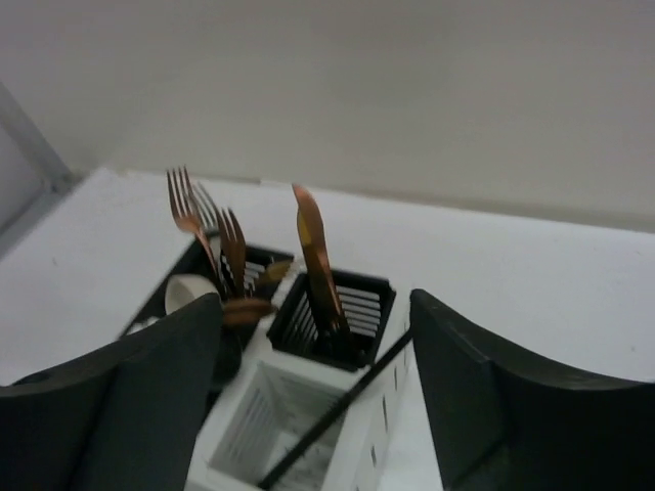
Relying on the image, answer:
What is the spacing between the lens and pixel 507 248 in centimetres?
50.1

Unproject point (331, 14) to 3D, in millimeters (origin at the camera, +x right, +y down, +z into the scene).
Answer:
(2, -246, 422)

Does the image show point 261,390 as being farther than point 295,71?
No

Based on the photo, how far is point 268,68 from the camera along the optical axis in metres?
0.491

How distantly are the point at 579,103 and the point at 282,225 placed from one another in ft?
1.256

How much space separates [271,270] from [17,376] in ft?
1.224

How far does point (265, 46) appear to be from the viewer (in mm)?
471

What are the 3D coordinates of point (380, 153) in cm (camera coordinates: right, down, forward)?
(6.7, -12.6, 53.8)

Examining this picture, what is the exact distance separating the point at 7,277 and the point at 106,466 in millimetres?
658

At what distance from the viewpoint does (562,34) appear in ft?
1.226

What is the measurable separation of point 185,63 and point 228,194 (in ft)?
0.648

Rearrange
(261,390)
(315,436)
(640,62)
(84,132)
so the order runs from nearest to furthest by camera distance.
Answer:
(315,436) → (261,390) → (640,62) → (84,132)

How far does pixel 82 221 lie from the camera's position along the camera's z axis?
642 millimetres

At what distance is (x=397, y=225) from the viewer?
21.66 inches

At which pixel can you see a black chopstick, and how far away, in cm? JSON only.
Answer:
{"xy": [338, 402], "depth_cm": 27.0}

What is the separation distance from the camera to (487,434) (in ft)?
0.252

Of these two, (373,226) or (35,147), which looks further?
(35,147)

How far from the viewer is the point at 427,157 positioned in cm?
52.0
